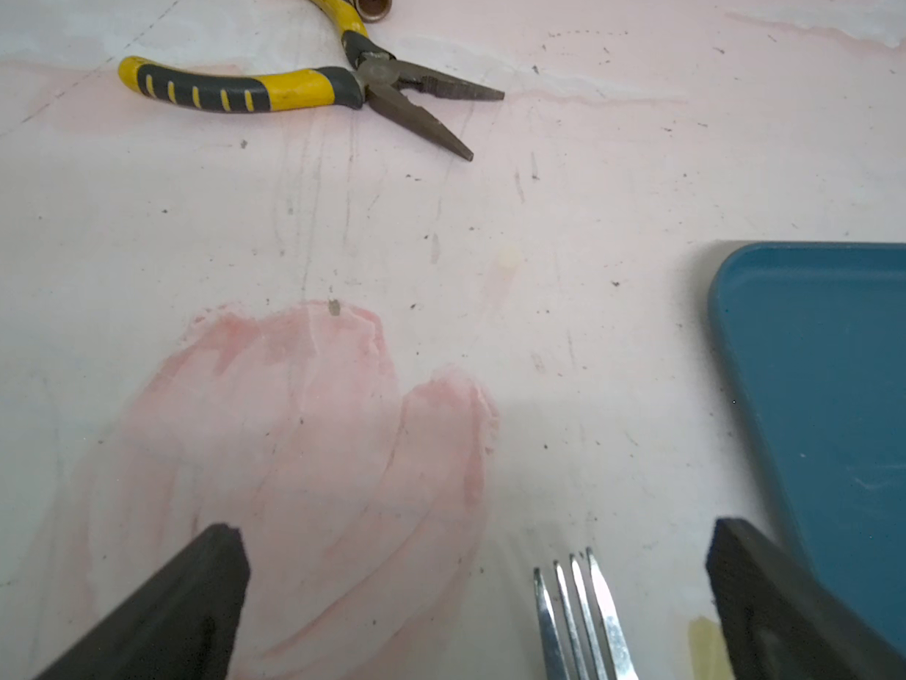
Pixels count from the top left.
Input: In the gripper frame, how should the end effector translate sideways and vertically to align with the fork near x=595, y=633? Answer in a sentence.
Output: To center the fork near x=595, y=633 on the tool axis, the gripper moves 31 millimetres to the right and 52 millimetres down.
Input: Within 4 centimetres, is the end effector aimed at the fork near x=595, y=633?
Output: No
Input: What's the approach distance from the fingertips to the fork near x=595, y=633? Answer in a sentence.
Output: Projected onto the approach axis, the distance from the fingertips to the fork near x=595, y=633 comes to 14 millimetres.
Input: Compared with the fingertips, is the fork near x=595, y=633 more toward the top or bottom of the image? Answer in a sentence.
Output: The fork near x=595, y=633 is closer to the bottom edge than the fingertips.
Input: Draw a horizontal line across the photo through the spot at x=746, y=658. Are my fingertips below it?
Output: No.
